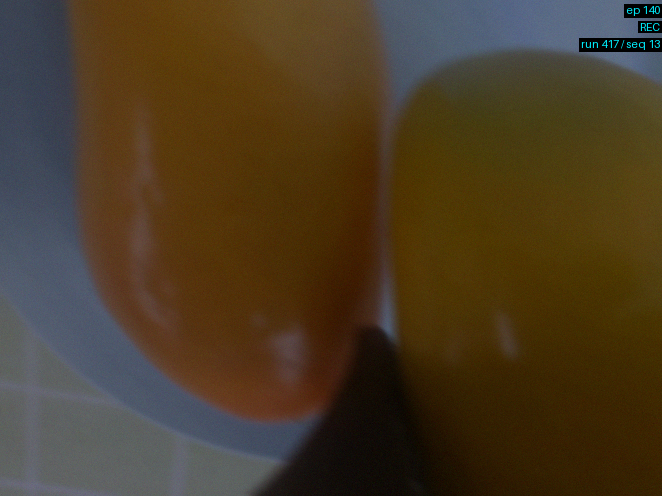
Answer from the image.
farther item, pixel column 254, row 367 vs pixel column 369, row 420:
pixel column 254, row 367
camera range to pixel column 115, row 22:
4 in
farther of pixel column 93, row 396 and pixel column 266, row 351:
pixel column 93, row 396
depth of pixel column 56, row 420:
8 in
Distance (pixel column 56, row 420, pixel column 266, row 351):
5 in
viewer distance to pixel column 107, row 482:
9 in
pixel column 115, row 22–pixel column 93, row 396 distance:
5 in
